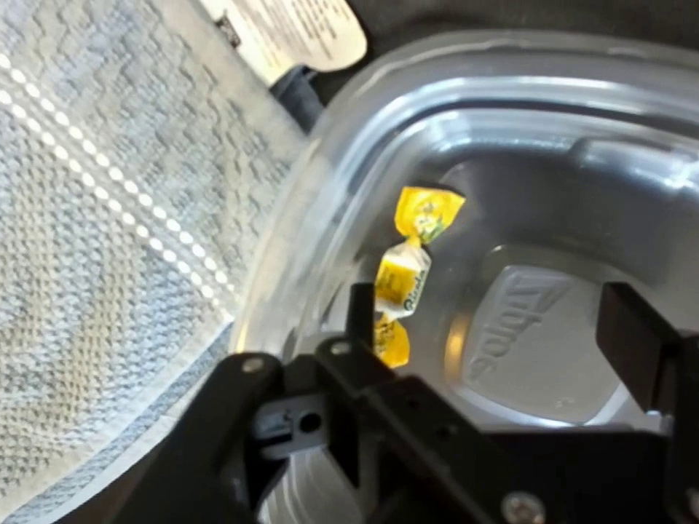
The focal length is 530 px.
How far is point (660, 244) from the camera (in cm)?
15.4
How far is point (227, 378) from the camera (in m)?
0.109
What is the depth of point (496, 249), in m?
0.162
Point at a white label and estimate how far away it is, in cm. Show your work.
Position in the image: (293, 31)
Edge pixels: (231, 42), (365, 42)
Apparent span = 365 - 231 = 134 px
Real span ≈ 3.6 cm
Depth = focal length · real span / apparent span = 530 · 3.6 / 134 = 14.2 cm
